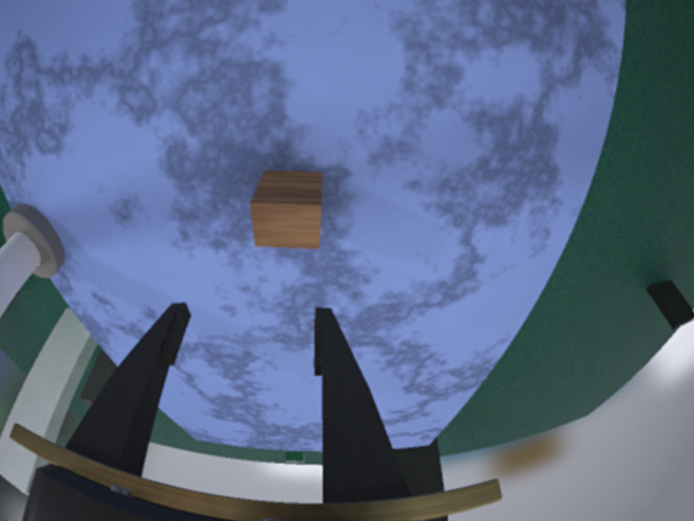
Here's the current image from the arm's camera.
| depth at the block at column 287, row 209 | 16.4 centimetres. |
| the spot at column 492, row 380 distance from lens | 207.1 centimetres. |
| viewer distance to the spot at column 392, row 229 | 22.9 centimetres. |
